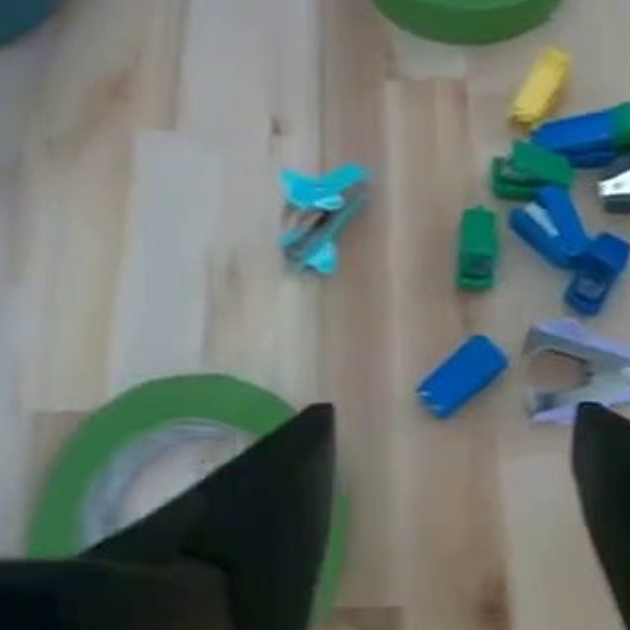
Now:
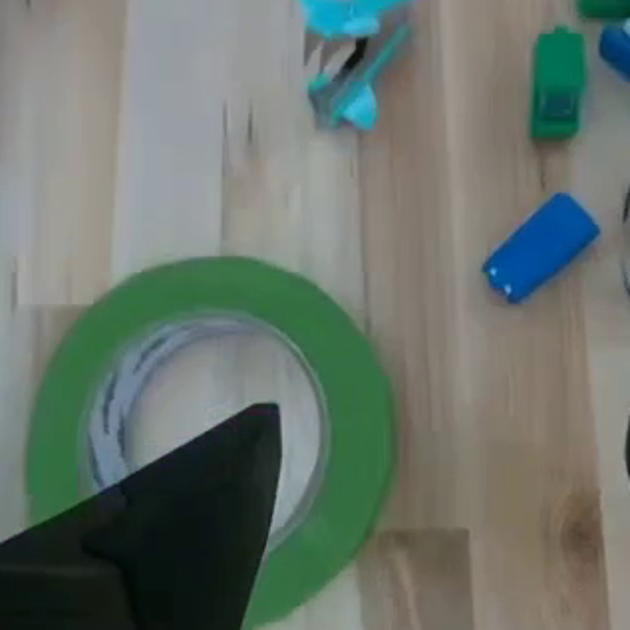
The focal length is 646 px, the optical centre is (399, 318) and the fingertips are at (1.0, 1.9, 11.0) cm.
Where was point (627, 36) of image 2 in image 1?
[528, 216]
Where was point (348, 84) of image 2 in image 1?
[315, 239]
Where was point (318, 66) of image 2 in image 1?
[293, 227]
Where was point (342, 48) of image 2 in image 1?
[313, 214]
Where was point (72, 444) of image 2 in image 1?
[68, 532]
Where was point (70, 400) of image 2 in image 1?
[67, 495]
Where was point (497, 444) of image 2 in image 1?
[426, 535]
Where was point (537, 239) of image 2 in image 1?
[460, 369]
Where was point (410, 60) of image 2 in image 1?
[364, 221]
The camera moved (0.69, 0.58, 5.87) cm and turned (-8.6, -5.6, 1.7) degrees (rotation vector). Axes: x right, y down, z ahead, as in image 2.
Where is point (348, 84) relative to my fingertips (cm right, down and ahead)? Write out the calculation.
Match in image 1: (315, 239)
Lens distortion: small
With the camera's turn undone = (315, 239) rotated by (8.6, 5.6, -1.7) degrees = (373, 141)
Shift in y = 141 - 84 = 57 px
Pixels from centre = 141 - 318 = -177 px
Depth = (focal length * move down - pixels from centre * move ahead) / shift = (646 * 0.58 - (-177) * 5.87) / 57 = (374.68 - (-1038.99)) / 57 = 1413.67 / 57 = 24.8 cm
Right of the camera = (x - centre x) * depth / focal length = (348 - 399) * 24.8 / 646 = -2.0 cm
Down from the camera = (y - centre y) * depth / focal length = (84 - 318) * 24.8 / 646 = -9.0 cm
Offset = (right, down, depth) - fingertips = (-2.0, -9.0, 24.8) - (1.0, 1.9, 11.0) = (-3.0, -10.9, 13.8) cm
Is that point where the fingertips would close? no
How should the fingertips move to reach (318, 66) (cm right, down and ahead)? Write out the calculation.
Match in image 1: (293, 227)
Lens distortion: small
With the camera's turn undone = (293, 227) rotated by (8.6, 5.6, -1.7) degrees = (351, 129)
Shift in y = 129 - 66 = 63 px
Pixels from centre = 129 - 318 = -189 px
Depth = (focal length * move down - pixels from centre * move ahead) / shift = (646 * 0.58 - (-189) * 5.87) / 63 = (374.68 - (-1109.43)) / 63 = 1484.11 / 63 = 23.6 cm
Right of the camera = (x - centre x) * depth / focal length = (318 - 399) * 23.6 / 646 = -3.0 cm
Down from the camera = (y - centre y) * depth / focal length = (66 - 318) * 23.6 / 646 = -9.2 cm
Offset = (right, down, depth) - fingertips = (-3.0, -9.2, 23.6) - (1.0, 1.9, 11.0) = (-4.0, -11.1, 12.6) cm
Is that point where the fingertips would close? no
